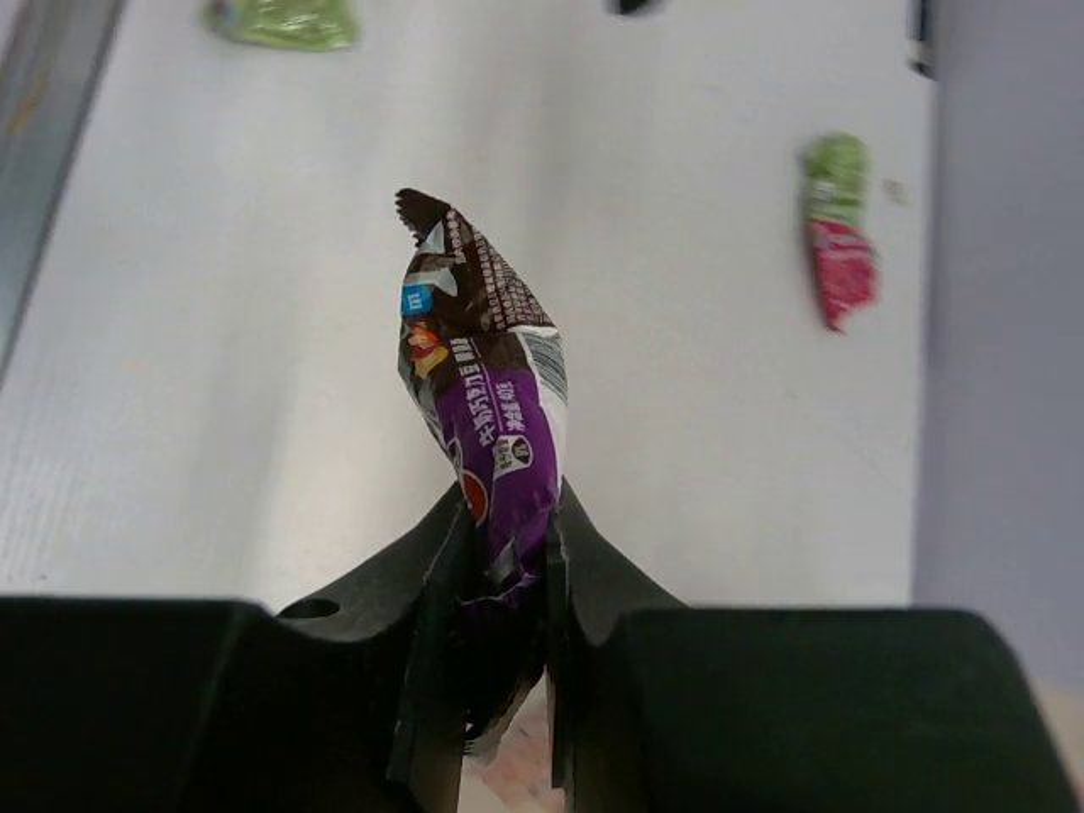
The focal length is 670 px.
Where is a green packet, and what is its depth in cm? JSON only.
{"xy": [280, 24], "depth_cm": 40.4}
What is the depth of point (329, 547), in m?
0.392
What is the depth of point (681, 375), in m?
0.520
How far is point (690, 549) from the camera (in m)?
0.506
